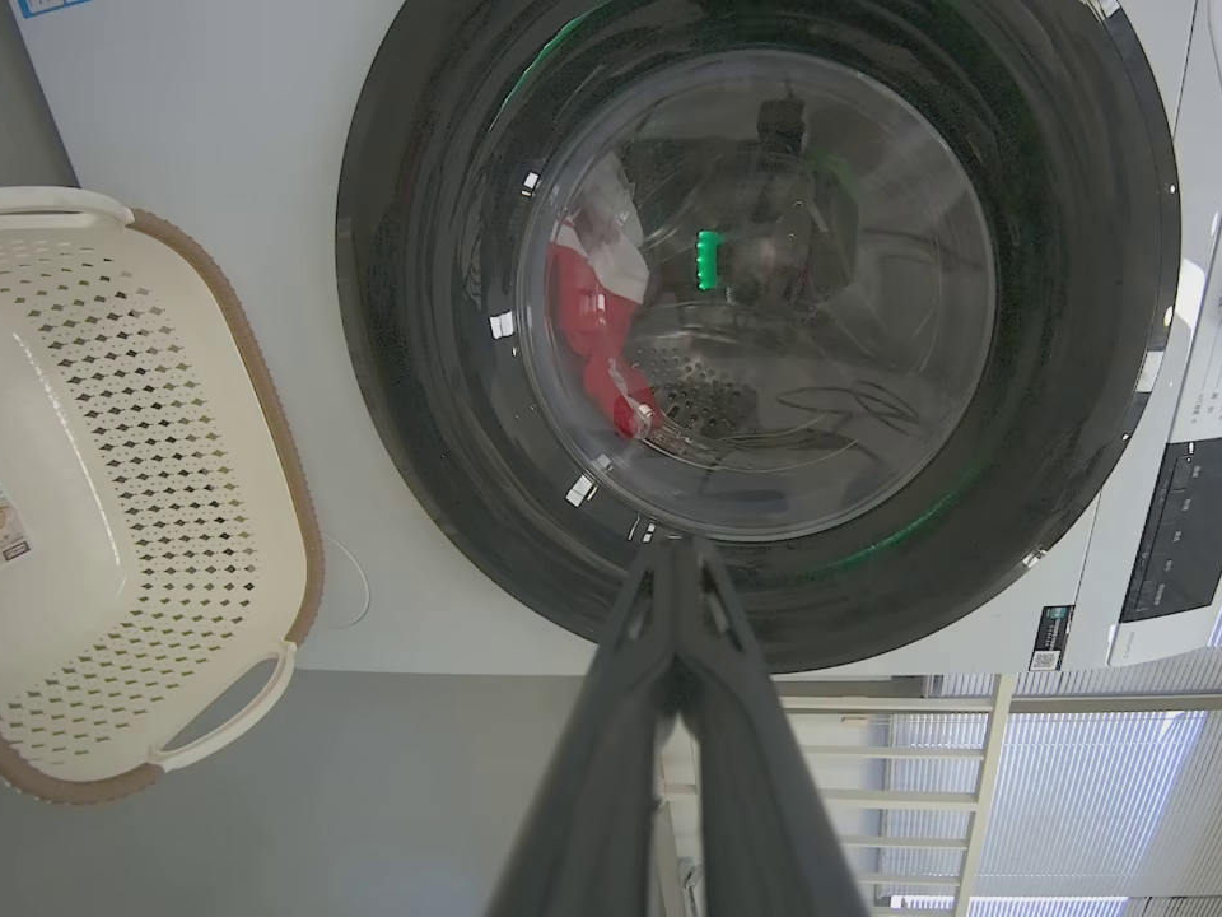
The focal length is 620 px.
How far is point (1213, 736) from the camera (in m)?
1.753
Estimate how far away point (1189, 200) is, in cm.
31.9
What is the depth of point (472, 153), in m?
0.336
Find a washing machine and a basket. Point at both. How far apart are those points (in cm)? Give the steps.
Washing machine: at (895, 345), depth ≈ 40.0 cm
Basket: at (103, 545), depth ≈ 41.4 cm
Gap in the image plane ≈ 55.5 cm
Depth gap = 41.4 - 40.0 = 1.4 cm
Straight-line distance = √(gap in the image plane² + depth gap²) = √(55.5² + 1.4²) = 55.5 cm
